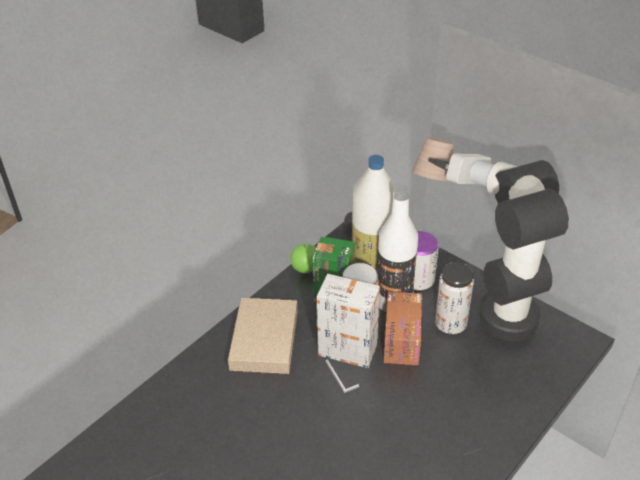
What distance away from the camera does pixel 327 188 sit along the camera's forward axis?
3232mm

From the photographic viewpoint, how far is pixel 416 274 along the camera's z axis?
1707 mm

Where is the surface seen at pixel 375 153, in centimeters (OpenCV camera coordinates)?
(23.0, -35.9, 339.5)

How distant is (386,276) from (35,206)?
199.4 cm

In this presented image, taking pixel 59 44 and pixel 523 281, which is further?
pixel 59 44

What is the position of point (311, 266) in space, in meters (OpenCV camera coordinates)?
(-0.018, 0.057, 1.754)

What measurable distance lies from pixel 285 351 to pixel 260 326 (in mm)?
83

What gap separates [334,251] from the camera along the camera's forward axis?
5.400 feet

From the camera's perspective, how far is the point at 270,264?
2.921 m

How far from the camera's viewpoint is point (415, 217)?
10.153 feet

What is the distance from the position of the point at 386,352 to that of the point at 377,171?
1.144 feet

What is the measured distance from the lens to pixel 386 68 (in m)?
3.889

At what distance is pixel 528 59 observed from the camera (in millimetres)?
1774

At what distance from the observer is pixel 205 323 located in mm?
2719

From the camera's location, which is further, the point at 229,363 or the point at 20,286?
the point at 20,286

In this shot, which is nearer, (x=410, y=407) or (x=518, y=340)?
(x=410, y=407)

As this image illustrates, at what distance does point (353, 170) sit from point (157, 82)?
113.1 cm
